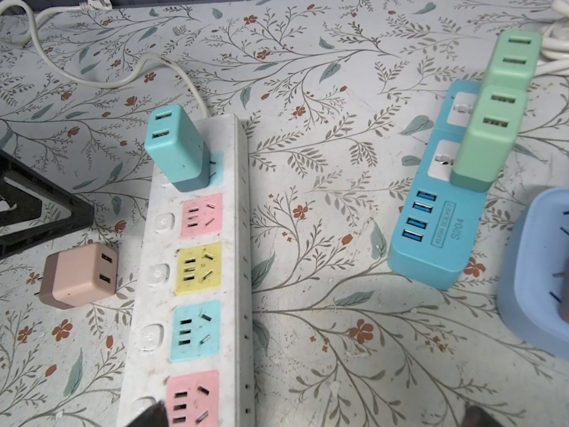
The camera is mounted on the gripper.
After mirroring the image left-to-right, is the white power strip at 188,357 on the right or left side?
Right.
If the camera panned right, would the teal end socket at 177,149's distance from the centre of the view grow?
Yes.
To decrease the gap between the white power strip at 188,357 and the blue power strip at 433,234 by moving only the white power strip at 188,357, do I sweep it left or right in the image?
Right.
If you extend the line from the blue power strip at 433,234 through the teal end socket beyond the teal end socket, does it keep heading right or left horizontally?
Left.
